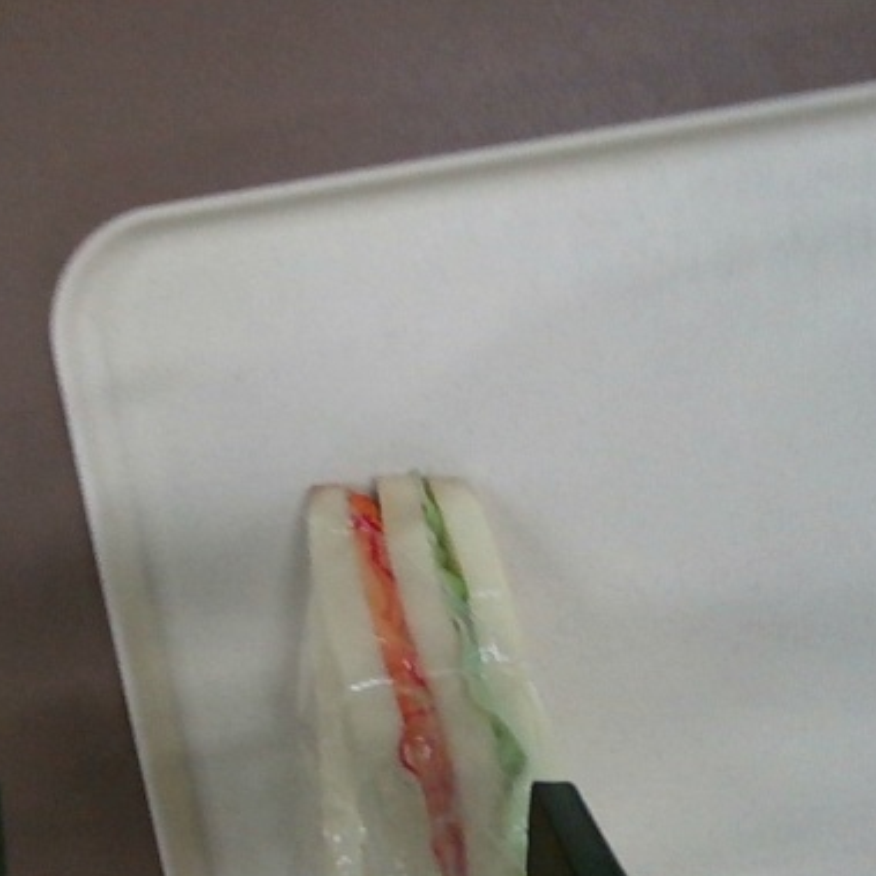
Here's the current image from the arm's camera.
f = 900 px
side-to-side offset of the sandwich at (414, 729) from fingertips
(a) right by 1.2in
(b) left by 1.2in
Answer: a
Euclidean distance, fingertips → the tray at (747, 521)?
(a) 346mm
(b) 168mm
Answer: b
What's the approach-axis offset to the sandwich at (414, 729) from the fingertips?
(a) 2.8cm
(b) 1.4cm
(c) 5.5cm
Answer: c
